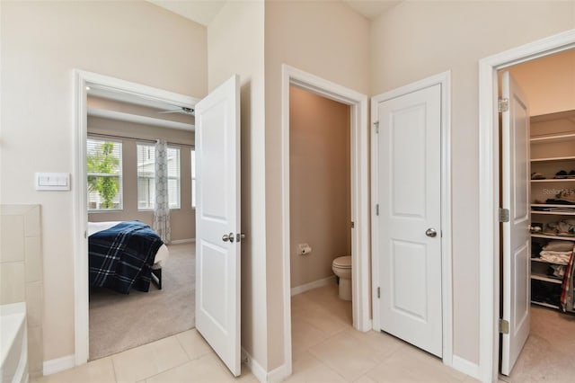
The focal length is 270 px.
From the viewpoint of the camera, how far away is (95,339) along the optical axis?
222cm

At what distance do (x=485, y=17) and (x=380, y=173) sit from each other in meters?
1.20

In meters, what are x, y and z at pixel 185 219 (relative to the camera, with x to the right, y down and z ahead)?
(-2.36, 0.66, 6.30)

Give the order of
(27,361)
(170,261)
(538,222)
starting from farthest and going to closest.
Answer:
(170,261) > (538,222) > (27,361)

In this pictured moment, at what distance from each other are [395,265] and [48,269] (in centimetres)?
250

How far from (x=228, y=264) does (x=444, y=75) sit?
6.49 feet

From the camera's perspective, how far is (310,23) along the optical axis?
2.01m

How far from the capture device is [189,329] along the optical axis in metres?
2.42

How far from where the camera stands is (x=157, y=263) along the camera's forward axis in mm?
3336

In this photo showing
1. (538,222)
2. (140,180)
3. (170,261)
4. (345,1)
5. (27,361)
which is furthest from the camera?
(140,180)

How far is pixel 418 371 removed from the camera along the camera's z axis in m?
1.81

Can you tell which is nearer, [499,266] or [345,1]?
[499,266]

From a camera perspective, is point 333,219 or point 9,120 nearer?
point 9,120

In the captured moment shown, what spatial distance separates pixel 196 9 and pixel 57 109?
51.7 inches

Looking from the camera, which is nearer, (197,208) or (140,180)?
(197,208)

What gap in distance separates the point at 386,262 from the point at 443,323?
1.80 feet

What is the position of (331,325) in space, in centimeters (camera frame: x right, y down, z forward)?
(39, 121, 245)

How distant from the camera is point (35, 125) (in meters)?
1.78

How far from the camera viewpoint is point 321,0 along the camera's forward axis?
2068 mm

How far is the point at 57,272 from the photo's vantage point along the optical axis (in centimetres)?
184

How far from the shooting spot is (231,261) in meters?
1.82

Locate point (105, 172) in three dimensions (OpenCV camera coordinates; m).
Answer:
(-3.64, -0.39, 5.43)

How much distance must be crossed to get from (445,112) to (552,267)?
2.25 m
